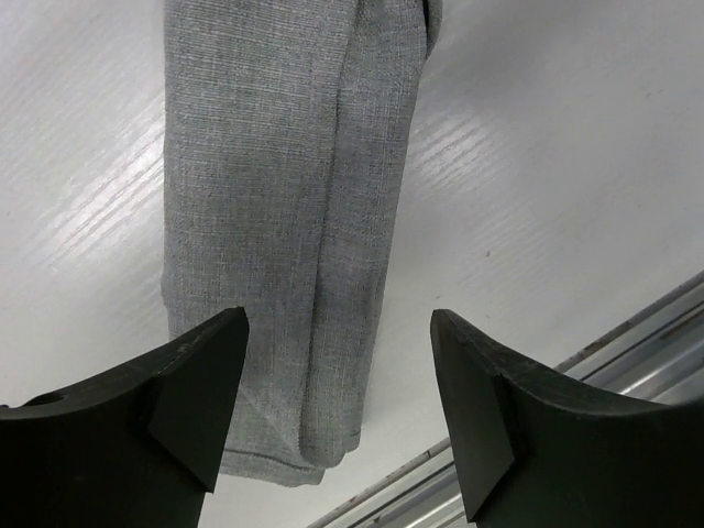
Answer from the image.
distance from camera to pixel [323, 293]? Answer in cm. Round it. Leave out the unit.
18

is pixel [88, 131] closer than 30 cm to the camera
yes

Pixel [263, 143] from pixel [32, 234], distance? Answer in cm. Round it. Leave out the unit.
11

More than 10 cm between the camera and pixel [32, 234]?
yes

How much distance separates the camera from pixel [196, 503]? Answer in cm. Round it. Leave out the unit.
10

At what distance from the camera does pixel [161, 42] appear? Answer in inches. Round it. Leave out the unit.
6

